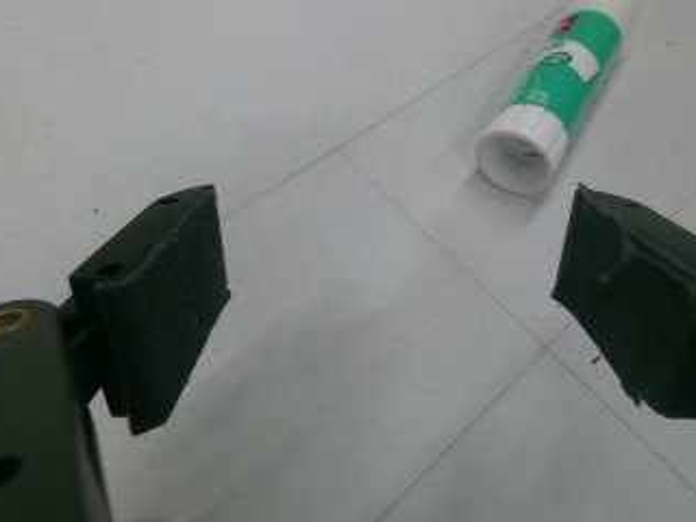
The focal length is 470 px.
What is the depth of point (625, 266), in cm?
8.1
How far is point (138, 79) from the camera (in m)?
0.174
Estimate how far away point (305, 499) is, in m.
0.113
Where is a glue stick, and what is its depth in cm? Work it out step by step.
Pixel: (551, 92)
Edges: (528, 74), (588, 106)
Size in pixels = sqrt((588 - 528)^2 + (106 - 74)^2) = 68 px
Physical size: about 2.1 cm
Distance = focal length * physical size / size in pixels = 470 * 2.1 / 68 = 14.5 cm
